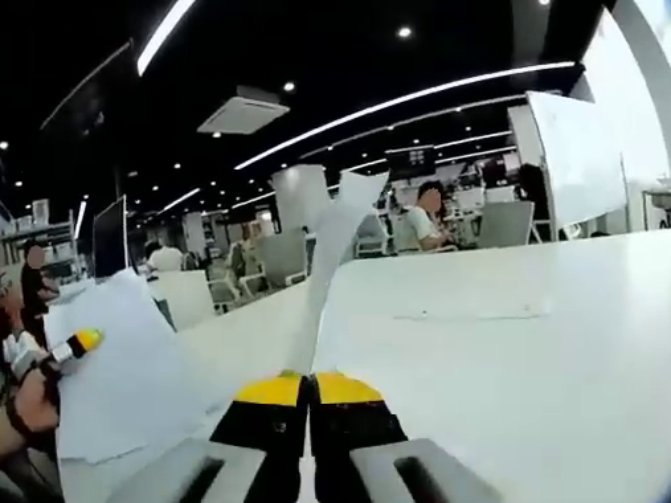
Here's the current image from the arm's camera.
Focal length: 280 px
**Of the spot at (162, 224) and the spot at (444, 428), is the latter farther from the camera?
Options: No | Yes**
No

**What distance separates the spot at (184, 302) from the spot at (405, 347)?
Options: 3.26m | 2.01m**
2.01m

**Can you see whether the spot at (184, 302) or the spot at (278, 298) is farther from the camera?
Options: the spot at (278, 298) | the spot at (184, 302)**
the spot at (184, 302)

**Is the gap between the camera and the spot at (405, 347) smaller than 0.5m?
Options: No | Yes**
Yes

**Guess how far the spot at (506, 164) is from the lens.
Options: 4.70m | 9.34m**
4.70m

**Where along the depth axis is the spot at (262, 158), counting from the camera?
Options: 5.04m | 3.43m**
5.04m

**Distance, the spot at (506, 164) to the spot at (262, 158)?
Options: 16.37m | 8.94m | 4.89m**
4.89m

